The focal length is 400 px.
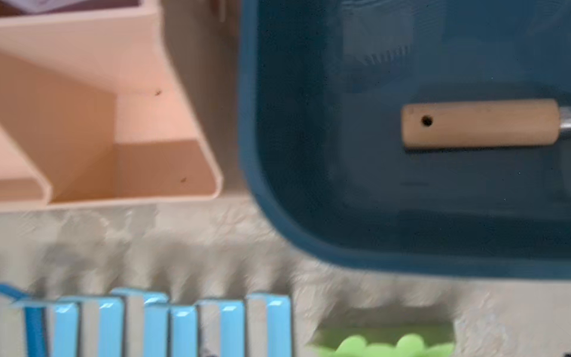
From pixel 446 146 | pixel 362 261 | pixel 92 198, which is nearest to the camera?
pixel 362 261

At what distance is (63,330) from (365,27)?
23.5cm

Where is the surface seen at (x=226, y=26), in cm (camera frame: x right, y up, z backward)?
(-2.6, 6.9, -20.6)

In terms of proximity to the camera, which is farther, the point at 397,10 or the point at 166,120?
the point at 166,120

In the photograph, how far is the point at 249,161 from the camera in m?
0.165

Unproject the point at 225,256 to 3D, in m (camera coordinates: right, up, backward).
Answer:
(-0.031, -0.041, -0.249)

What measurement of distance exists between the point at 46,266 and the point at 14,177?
5.9 cm

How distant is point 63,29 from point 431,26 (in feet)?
0.547

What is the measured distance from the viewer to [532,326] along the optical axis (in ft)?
0.628

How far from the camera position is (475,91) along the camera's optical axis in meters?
0.203

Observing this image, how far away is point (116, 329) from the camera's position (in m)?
0.263

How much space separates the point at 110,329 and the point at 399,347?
6.44 inches

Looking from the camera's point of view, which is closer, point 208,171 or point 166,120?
point 208,171

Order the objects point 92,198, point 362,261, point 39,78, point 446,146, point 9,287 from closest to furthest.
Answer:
point 362,261
point 446,146
point 39,78
point 92,198
point 9,287

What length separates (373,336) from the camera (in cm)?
21.3

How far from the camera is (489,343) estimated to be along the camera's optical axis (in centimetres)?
19.9

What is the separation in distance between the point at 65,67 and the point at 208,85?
7.6 cm

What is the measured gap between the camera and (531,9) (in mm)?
195

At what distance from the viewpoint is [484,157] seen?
0.199 metres

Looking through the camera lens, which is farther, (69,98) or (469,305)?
(69,98)

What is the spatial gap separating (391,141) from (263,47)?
8.5 cm

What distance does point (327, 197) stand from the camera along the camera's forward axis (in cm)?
21.9

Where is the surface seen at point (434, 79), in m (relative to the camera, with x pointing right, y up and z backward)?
(0.083, 0.052, -0.210)
